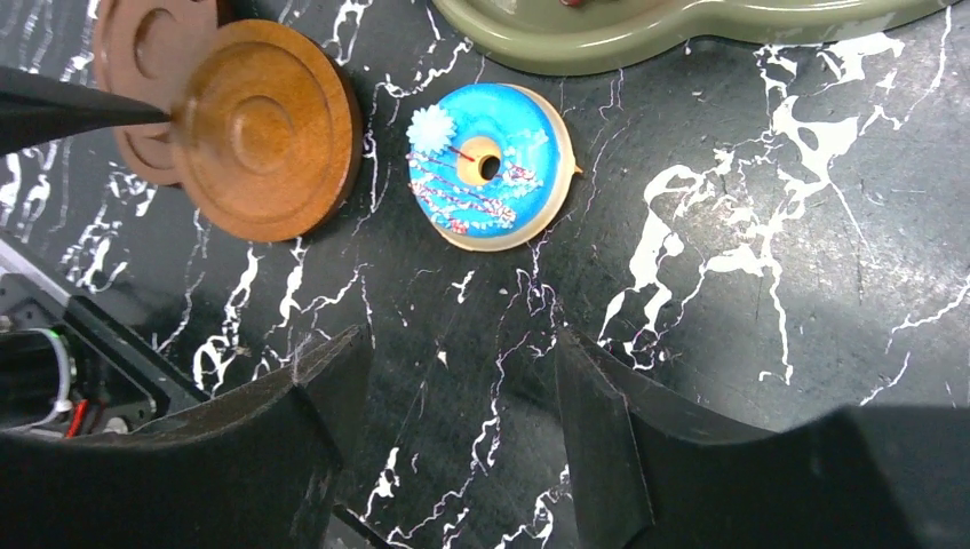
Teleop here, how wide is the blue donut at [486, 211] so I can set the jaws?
Looks like 6.1 cm.
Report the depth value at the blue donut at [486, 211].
Its depth is about 19.1 cm.
